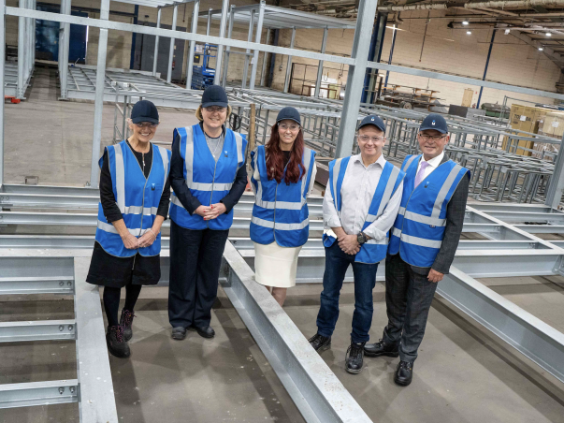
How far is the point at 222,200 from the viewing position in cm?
297

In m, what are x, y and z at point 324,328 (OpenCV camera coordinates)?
(0.28, 0.77, 3.27)

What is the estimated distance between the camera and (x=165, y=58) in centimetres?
1918

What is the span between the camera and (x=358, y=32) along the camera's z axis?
14.4 feet

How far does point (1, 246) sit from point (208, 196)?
1.82 metres

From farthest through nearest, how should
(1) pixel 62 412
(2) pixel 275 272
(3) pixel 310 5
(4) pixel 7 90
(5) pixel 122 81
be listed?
(3) pixel 310 5 → (4) pixel 7 90 → (5) pixel 122 81 → (2) pixel 275 272 → (1) pixel 62 412

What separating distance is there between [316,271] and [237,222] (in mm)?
1158

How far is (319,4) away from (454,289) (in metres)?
20.0

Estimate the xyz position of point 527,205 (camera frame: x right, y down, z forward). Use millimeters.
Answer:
(3243, -81, 6527)

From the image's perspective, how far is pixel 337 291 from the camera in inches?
123

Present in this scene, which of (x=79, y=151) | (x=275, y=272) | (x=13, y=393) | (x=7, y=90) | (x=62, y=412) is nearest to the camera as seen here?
(x=13, y=393)

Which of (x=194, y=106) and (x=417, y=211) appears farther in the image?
(x=194, y=106)

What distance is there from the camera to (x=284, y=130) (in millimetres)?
2846

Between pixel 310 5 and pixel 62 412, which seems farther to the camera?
pixel 310 5

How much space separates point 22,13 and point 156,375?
9.53ft

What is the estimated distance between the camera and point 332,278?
10.1 feet

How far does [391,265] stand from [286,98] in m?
7.67

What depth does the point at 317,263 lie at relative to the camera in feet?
13.2

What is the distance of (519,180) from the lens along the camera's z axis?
473 inches

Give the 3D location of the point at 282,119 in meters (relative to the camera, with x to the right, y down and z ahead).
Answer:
(0.00, -0.53, 2.83)

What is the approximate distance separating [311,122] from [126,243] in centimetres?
1922

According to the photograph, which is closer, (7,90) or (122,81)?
(122,81)

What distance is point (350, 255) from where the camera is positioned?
294 centimetres
